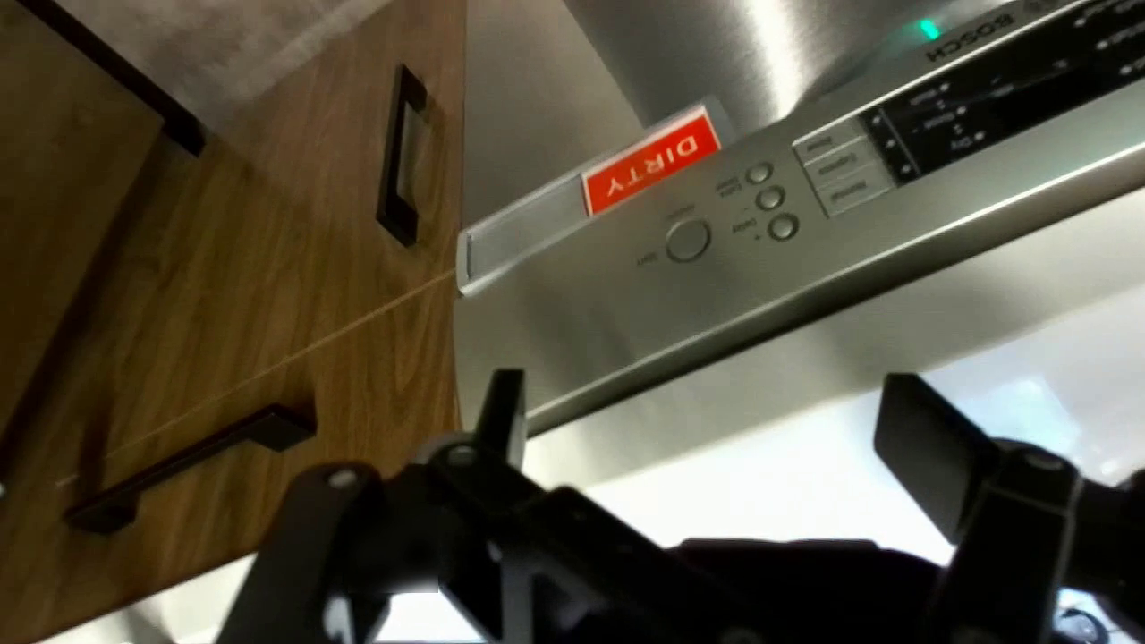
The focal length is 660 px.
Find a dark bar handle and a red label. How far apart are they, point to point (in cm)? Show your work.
Dark bar handle: pixel (275, 427), depth ≈ 44.0 cm
Red label: pixel (682, 144), depth ≈ 35.4 cm
Offset in the image plane ≈ 30.7 cm
Depth offset = 44.0 - 35.4 = 8.6 cm
Distance = √(offset in the image plane² + depth offset²) = √(30.7² + 8.6²) = 31.9 cm
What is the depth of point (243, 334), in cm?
55.4
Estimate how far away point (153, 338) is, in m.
0.650
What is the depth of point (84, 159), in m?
0.834
